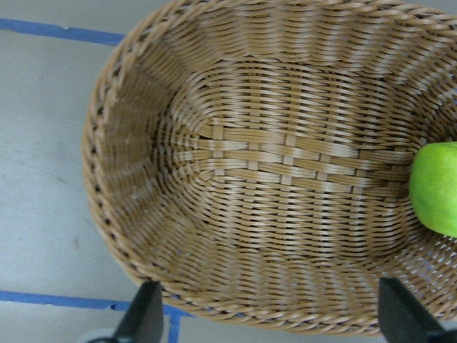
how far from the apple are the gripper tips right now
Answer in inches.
About 6.7 inches
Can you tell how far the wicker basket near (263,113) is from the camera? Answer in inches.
About 11.8 inches
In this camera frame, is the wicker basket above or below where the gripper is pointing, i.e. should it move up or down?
Up
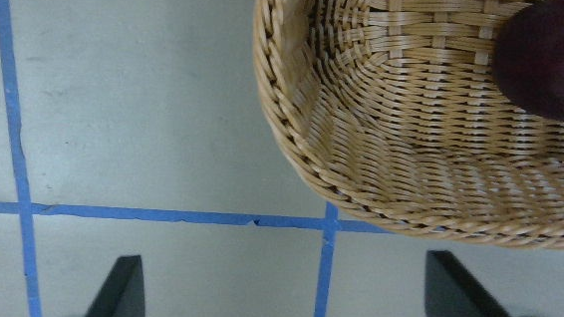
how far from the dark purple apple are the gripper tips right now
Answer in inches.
About 7.8 inches
